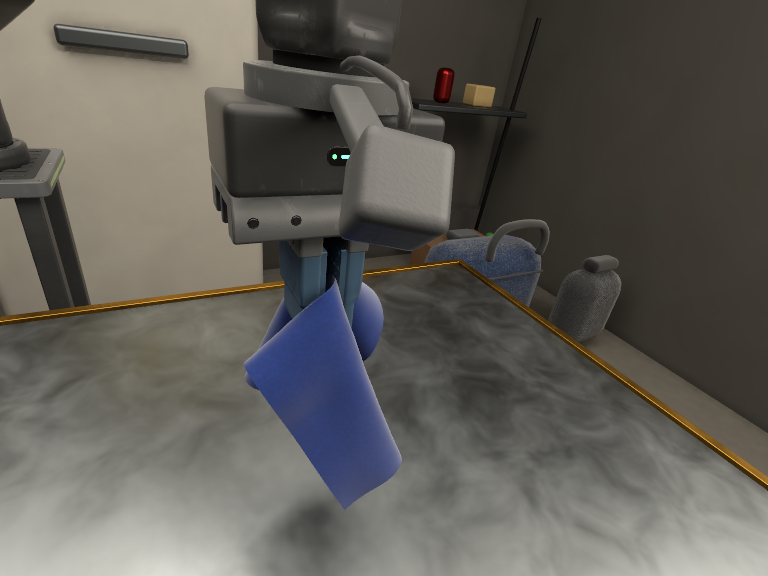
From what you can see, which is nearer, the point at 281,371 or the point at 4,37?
the point at 281,371

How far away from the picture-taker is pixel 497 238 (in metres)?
1.61

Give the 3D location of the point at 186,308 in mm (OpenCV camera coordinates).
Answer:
(-258, 27, 542)

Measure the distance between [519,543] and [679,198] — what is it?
1.96 metres

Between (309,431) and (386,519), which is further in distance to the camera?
(386,519)

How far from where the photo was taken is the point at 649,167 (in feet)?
6.17

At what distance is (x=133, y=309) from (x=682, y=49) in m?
2.19

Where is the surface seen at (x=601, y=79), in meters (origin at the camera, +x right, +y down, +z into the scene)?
(1.057, -1.013, 2.019)

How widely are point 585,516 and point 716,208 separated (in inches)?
72.52

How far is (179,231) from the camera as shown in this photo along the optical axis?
148.8 centimetres

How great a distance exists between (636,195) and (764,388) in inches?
36.87

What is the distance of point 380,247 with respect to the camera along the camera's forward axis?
2.59 meters

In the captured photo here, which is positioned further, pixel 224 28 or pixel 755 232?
pixel 755 232

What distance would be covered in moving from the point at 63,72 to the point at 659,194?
7.344 feet

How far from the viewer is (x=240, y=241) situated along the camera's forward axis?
16.9 centimetres

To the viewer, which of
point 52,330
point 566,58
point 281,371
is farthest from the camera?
point 566,58

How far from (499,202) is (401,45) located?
44.29 inches

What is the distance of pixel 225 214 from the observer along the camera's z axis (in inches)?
7.28

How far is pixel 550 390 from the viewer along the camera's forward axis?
0.49 metres

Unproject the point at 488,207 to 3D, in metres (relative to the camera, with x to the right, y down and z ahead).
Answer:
(0.709, -0.547, 2.820)

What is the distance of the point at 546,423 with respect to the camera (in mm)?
439

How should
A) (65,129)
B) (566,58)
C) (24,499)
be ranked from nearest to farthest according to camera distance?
1. (24,499)
2. (65,129)
3. (566,58)

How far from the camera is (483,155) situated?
271.6cm
